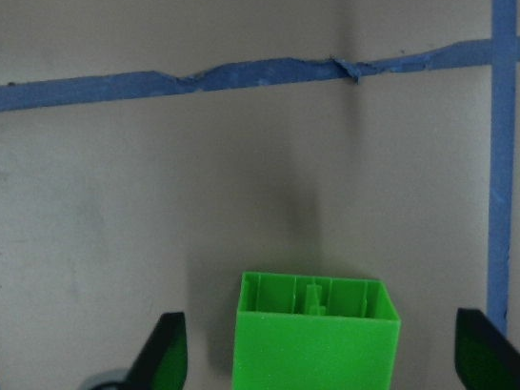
[request] lateral offset of the green brick from the gripper fingers? Answer in a sentence.
[reply] Laterally, the green brick lies away from the gripper tips by 2 mm left.
[request] How far back from the lens is the green brick? Answer in a sentence.
[reply] Along the camera's viewing axis, the green brick is 162 mm out.
